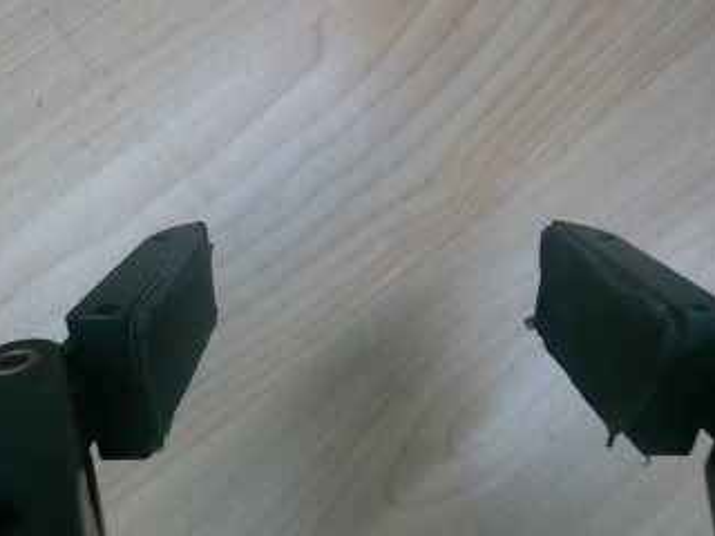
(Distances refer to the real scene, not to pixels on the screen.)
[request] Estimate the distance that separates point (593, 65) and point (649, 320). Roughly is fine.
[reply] 116 millimeters
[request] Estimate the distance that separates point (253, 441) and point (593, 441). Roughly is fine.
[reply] 95 millimeters
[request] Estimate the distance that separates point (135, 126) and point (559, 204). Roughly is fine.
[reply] 135 millimeters
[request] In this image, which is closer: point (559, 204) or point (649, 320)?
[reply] Point (649, 320)
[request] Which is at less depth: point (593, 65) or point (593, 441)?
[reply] Point (593, 441)
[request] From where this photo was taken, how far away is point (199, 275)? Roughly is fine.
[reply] 98 millimeters
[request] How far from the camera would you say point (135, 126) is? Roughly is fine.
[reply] 152 millimeters
